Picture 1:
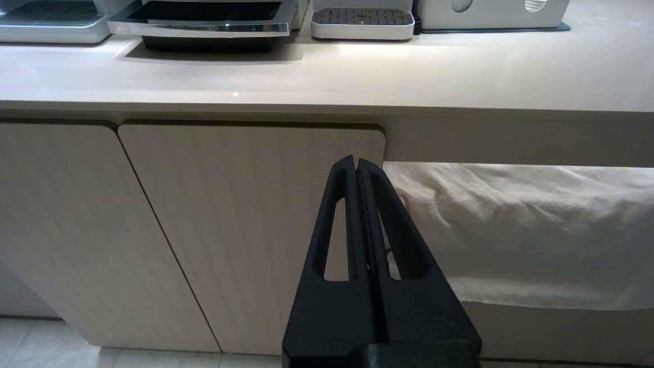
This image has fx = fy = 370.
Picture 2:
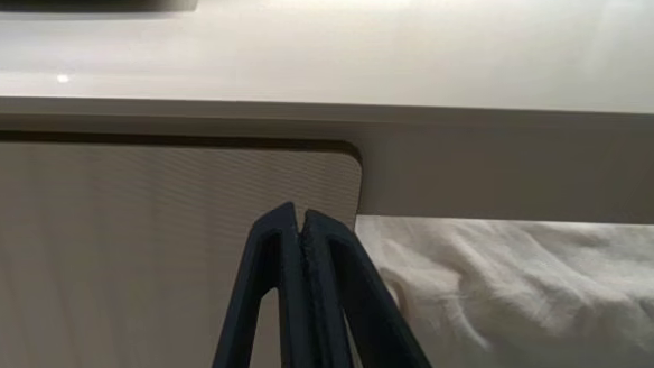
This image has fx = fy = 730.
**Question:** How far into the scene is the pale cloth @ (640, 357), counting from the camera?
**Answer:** Around 0.852 m.

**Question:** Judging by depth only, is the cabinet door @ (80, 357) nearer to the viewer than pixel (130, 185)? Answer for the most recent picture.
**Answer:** No.

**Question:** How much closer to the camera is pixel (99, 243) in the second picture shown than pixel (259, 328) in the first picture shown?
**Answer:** 0.411 m.

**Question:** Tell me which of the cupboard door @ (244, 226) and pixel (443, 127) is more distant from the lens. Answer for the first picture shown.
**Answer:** The cupboard door @ (244, 226).

